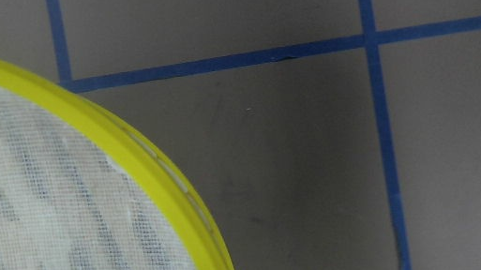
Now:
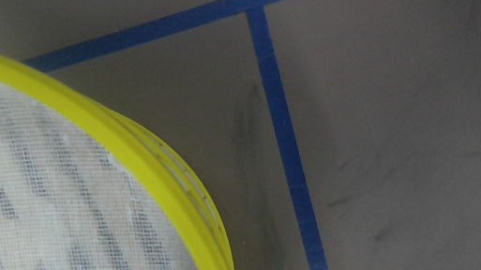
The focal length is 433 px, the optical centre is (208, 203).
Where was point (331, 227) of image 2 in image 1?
hidden
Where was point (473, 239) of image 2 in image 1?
out of view
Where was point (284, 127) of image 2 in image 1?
hidden
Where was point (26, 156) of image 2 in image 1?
moved
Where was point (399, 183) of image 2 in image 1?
hidden
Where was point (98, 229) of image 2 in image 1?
moved
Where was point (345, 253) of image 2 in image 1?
out of view
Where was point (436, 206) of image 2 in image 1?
hidden
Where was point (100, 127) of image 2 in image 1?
moved
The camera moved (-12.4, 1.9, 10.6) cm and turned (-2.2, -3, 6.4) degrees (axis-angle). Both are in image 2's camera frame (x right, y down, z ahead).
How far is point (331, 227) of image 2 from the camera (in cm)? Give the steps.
Match in image 1: hidden, so can't triangulate
Depth by eye ~ 24.2 cm
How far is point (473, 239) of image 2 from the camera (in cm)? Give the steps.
Match in image 1: out of view, so can't triangulate
Depth by eye ~ 23.8 cm
